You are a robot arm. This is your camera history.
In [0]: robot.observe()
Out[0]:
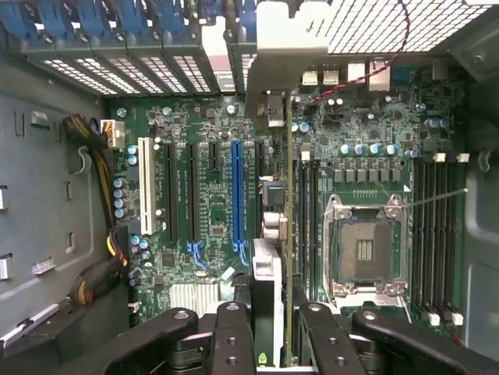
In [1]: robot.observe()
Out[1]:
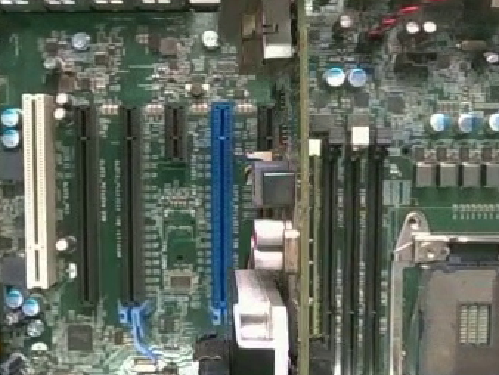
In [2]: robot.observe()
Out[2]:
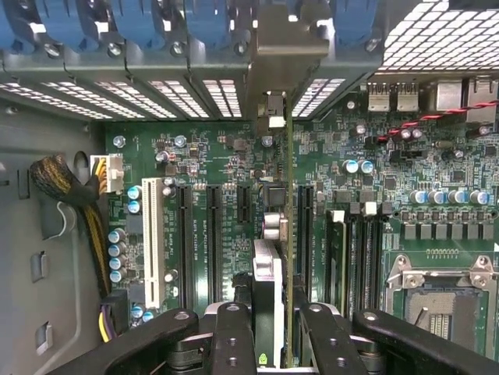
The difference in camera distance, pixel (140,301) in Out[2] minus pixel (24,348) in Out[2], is 6.5 cm.
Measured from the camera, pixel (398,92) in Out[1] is 26.5 cm away.
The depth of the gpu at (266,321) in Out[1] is 12.9 cm.
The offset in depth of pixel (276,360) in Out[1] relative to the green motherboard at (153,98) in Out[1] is -14.1 cm.
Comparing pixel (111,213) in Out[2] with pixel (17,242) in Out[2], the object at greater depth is pixel (111,213) in Out[2].
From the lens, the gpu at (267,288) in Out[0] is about 12.1 cm away.
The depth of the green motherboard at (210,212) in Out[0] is 28.4 cm.
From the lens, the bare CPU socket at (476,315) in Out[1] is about 27.2 cm away.
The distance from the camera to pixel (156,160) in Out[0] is 28.2 cm.
